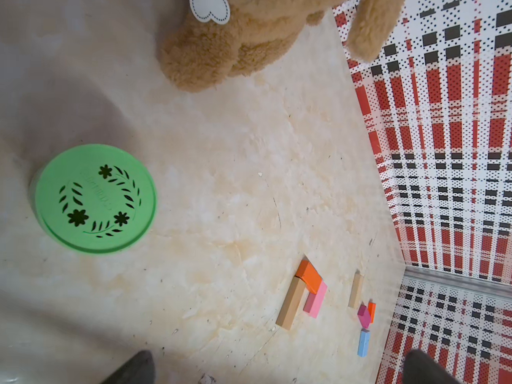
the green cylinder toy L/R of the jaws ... Left
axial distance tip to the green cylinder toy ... 8.8 cm
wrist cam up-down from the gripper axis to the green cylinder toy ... Up by 2.5 cm
